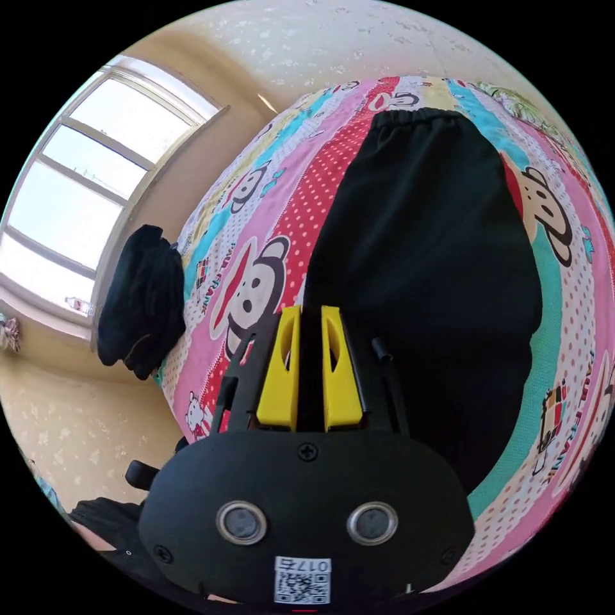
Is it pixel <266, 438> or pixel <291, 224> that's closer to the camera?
pixel <266, 438>
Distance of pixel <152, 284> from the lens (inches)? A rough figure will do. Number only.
14
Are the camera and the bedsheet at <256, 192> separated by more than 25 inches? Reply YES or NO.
NO
